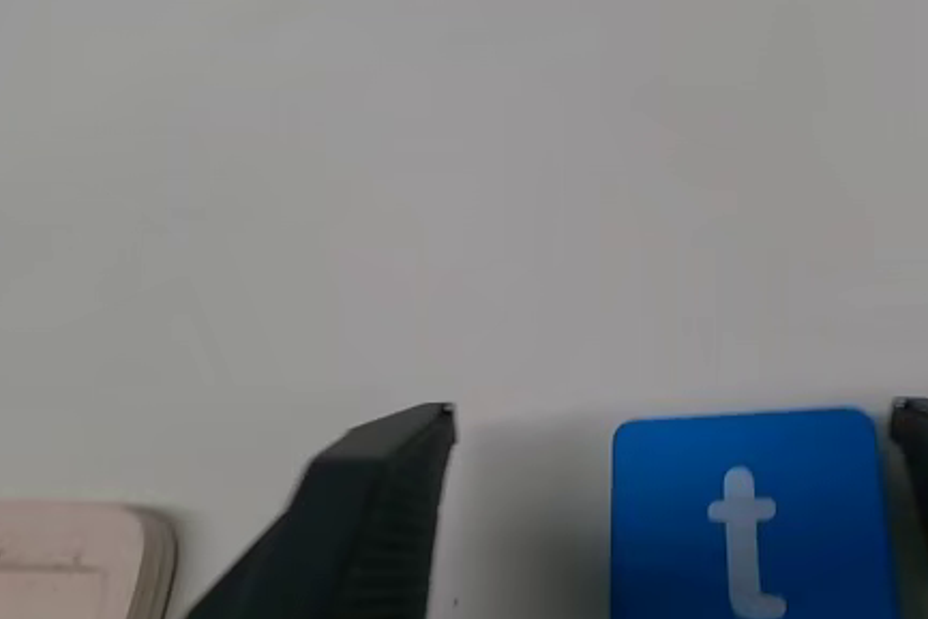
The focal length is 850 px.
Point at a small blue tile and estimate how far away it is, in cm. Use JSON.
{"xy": [751, 542], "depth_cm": 10.5}
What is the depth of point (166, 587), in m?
0.132
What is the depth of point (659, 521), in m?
0.109
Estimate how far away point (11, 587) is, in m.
0.135
